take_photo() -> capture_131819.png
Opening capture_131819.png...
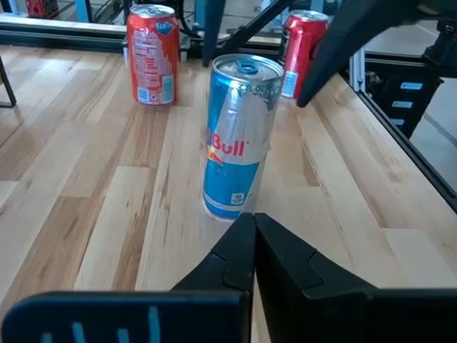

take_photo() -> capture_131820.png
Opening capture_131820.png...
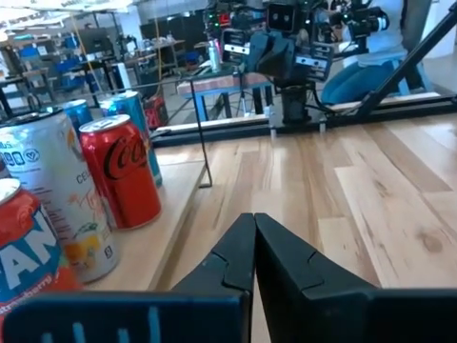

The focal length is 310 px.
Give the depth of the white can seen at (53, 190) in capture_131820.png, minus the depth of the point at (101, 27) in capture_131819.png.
-417 mm.

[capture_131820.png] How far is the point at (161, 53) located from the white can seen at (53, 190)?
~4432 mm.

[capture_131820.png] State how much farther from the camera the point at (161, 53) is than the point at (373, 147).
~3720 mm.

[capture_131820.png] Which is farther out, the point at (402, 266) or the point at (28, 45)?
The point at (28, 45).

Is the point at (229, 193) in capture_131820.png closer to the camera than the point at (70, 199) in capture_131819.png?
No.

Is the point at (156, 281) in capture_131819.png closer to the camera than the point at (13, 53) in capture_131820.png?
Yes.

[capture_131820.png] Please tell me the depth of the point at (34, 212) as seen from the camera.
~196 mm.

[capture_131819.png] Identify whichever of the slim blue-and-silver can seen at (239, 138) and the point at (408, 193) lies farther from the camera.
The point at (408, 193).

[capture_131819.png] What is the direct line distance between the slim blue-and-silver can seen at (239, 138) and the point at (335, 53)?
~90 mm.

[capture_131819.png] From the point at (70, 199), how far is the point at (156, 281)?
~124 mm.

